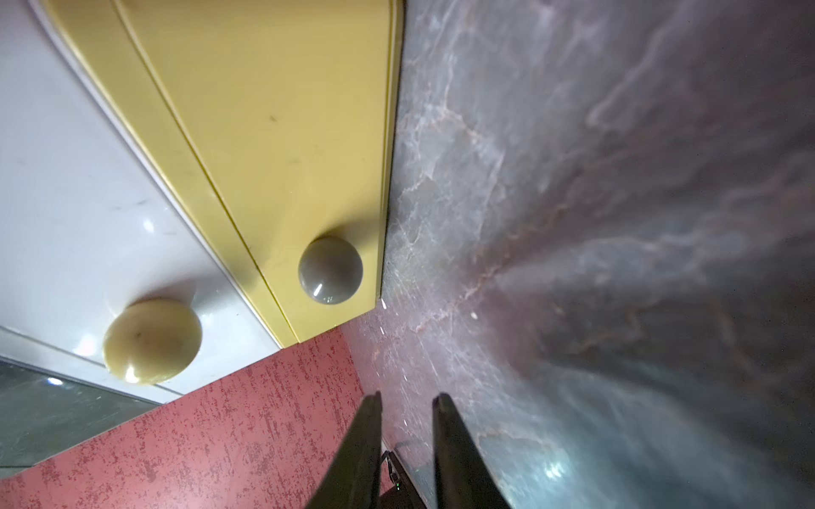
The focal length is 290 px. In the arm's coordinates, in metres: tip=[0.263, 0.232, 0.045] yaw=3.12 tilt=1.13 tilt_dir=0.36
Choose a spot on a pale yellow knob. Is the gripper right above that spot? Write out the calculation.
Pale yellow knob: pixel (151, 345)
Going straight down, the gripper lands at: (487, 363)
Error right in the picture ≈ -0.053 m
Error up in the picture ≈ 0.012 m
Picture right, in the arm's axes = (cos(yaw), sin(yaw)) = (cos(3.12), sin(3.12)) = (-1.000, 0.022)
Picture up, in the arm's axes = (-sin(yaw), cos(yaw)) = (-0.022, -1.000)
Move = error right × picture right + error up × picture up = -0.053 × (-1.000, 0.022) + 0.012 × (-0.022, -1.000) = (0.053, -0.013) m
Goal = tip + move = (0.263, 0.232) + (0.053, -0.013) = (0.316, 0.219) m
Distance to move = √(0.053² + (-0.013)²) = 0.055 m
Lined up (within 0.02 m)? 0.055 ≥ 0.02, so no
